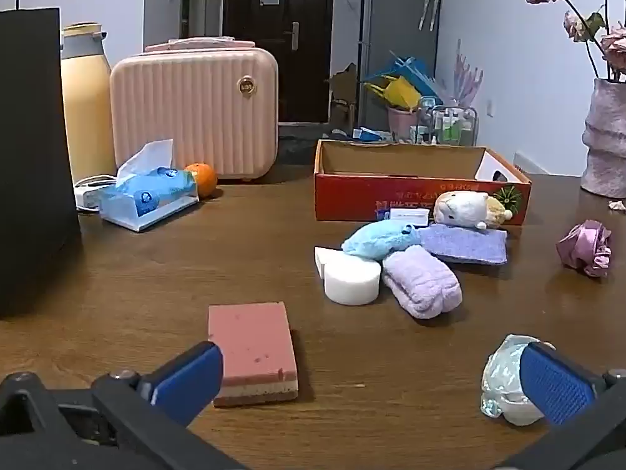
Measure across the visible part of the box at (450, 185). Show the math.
True span: about 32.6 cm
Edge pixels: (313, 179), (530, 190)
Span in the image = sqrt((530 - 313)^2 + (190 - 179)^2) = 217 px
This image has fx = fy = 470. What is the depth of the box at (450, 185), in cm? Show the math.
Depth = focal length * true span / span in the image = 470 * 32.6 / 217 = 70.6 cm
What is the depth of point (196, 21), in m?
3.845
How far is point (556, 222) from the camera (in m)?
0.734
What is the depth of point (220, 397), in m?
0.328
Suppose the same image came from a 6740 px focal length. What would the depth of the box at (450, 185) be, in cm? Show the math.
Depth = focal length * true span / span in the image = 6740 * 32.6 / 217 = 1012.6 cm
